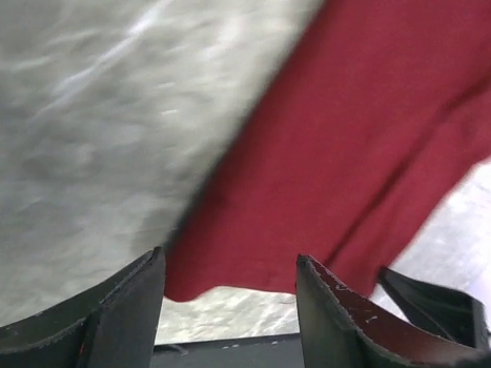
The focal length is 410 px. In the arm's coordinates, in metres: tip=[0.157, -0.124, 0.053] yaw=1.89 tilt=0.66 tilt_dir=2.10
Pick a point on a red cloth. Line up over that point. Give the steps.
Red cloth: at (379, 114)
Spot straight below the gripper: (166, 191)
Gap right in the image ≈ 0.133 m
Gap up in the image ≈ -0.005 m (as if seen from straight overhead; perspective puts the point's pixel above the landing spot)
Image right, in the arm's axes = (cos(yaw), sin(yaw)) = (cos(1.89), sin(1.89)) = (-0.314, 0.949)
Image up, in the arm's axes = (-sin(yaw), cos(yaw)) = (-0.949, -0.314)
Move = gap right × image right + gap up × image up = 0.133 × (-0.314, 0.949) + (-0.005) × (-0.949, -0.314) = (-0.037, 0.128) m
New position = tip + move = (0.157, -0.124) + (-0.037, 0.128) = (0.120, 0.004) m
Length of the move = √((-0.037)² + 0.128²) = 0.133 m
Lined up already (within 0.02 m)? 0.133 ≥ 0.02, so no
